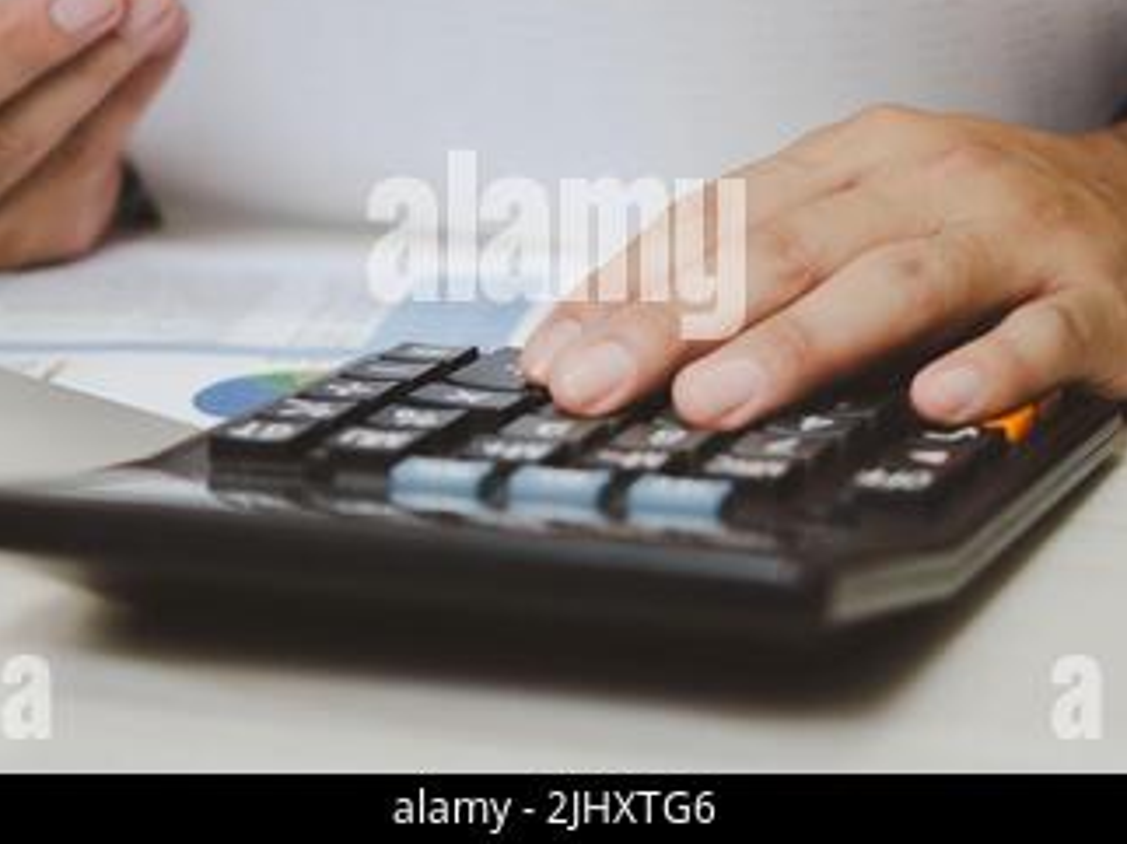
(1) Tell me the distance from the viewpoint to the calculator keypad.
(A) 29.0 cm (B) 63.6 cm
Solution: (B)
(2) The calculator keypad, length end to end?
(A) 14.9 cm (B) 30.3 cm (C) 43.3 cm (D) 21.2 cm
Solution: (A)
